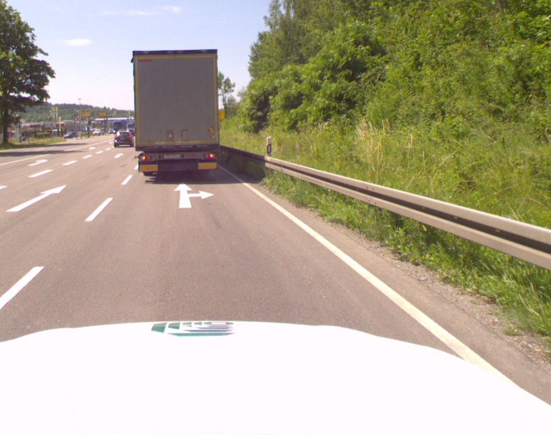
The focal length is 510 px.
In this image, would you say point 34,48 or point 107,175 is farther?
point 34,48

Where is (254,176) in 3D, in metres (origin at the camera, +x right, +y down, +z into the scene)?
(-0.80, -1.31, 16.40)

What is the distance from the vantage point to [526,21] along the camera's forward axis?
14.1 m

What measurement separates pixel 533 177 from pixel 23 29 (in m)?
62.6

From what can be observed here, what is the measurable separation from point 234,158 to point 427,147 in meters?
10.3

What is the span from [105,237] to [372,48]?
18866mm

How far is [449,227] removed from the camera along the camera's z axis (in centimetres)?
552

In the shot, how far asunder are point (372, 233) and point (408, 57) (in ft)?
45.2

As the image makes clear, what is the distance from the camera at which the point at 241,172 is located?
1830 centimetres

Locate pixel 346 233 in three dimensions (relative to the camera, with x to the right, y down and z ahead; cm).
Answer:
(95, 18, 780)

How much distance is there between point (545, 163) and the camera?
29.8 feet

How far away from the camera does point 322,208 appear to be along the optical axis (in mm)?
9478

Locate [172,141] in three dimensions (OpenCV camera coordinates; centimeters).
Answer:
(-314, -222, 1474)

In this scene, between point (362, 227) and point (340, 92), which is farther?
point (340, 92)

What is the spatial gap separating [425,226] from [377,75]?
16.4 m

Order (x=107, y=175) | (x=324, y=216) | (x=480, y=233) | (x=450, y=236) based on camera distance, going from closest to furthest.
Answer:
(x=480, y=233), (x=450, y=236), (x=324, y=216), (x=107, y=175)

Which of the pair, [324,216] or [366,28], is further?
[366,28]

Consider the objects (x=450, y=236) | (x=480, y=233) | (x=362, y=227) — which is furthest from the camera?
(x=362, y=227)

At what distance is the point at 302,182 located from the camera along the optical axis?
10912 millimetres

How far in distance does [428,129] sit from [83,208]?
10059 mm

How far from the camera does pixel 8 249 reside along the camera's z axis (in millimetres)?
6426

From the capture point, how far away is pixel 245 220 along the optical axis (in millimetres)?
8722

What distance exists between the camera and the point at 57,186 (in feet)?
46.2
